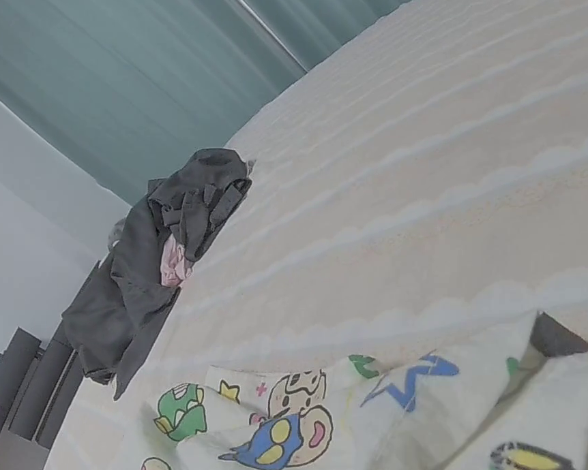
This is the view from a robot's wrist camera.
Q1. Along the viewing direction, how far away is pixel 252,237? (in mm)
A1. 422

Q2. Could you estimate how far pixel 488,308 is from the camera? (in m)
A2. 0.13

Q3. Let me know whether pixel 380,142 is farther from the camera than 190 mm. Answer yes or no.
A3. yes

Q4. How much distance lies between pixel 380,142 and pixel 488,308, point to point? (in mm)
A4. 230

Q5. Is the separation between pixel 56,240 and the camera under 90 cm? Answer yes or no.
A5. no

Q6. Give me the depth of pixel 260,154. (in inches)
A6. 30

